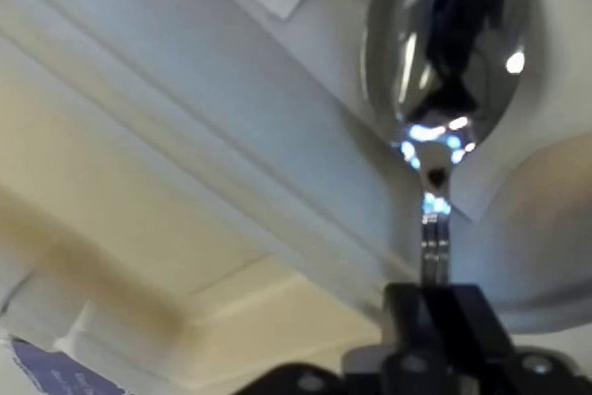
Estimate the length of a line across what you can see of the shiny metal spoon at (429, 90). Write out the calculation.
True size ≈ 3.4 cm
Opposite edges: (363, 80), (508, 104)
Size in pixels = √((508 − 363)² + (104 − 80)²) = 147 px
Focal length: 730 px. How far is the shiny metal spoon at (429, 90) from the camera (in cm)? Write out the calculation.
Distance = focal length × true size / size in pixels = 730 × 3.4 / 147 = 16.9 cm
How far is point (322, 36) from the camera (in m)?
0.183
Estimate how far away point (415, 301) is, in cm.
15.6
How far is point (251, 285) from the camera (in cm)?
28.9
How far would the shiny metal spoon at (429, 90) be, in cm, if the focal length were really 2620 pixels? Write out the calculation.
Distance = focal length × true size / size in pixels = 2620 × 3.4 / 147 = 60.6 cm
